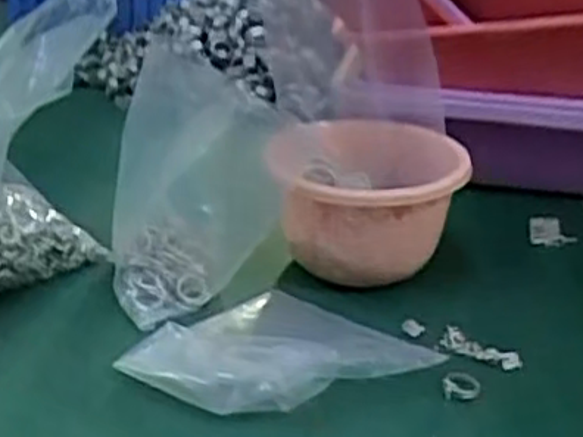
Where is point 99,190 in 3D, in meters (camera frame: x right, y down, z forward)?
(-0.225, -0.033, 1.051)

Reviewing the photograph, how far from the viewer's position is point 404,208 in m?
0.596

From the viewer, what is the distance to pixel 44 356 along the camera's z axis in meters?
0.572

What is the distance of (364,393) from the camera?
0.524m

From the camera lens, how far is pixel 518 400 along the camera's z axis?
0.542m

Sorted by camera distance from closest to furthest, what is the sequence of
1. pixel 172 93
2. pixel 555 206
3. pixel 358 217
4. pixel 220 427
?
pixel 220 427, pixel 358 217, pixel 555 206, pixel 172 93

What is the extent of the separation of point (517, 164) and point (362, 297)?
0.683 feet

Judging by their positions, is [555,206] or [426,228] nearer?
[426,228]

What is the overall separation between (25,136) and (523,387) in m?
0.708

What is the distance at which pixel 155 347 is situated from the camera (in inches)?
21.79

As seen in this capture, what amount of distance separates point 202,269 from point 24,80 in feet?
0.654

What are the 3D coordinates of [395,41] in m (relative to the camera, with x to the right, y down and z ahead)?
(0.087, -0.147, 0.751)

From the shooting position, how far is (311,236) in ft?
2.061

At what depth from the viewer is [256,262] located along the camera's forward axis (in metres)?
0.658

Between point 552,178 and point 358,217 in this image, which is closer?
point 358,217

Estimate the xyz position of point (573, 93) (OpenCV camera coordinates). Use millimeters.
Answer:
(220, -98, 707)

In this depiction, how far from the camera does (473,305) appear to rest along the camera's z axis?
2.066 feet

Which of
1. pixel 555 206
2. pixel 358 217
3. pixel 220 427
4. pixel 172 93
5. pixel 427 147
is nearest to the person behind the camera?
pixel 220 427

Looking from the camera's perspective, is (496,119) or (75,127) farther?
(75,127)

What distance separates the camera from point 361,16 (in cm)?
73.8

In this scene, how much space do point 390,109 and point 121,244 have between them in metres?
0.251

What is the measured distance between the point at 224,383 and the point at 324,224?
14.7 cm

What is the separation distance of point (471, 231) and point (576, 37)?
6.54 inches
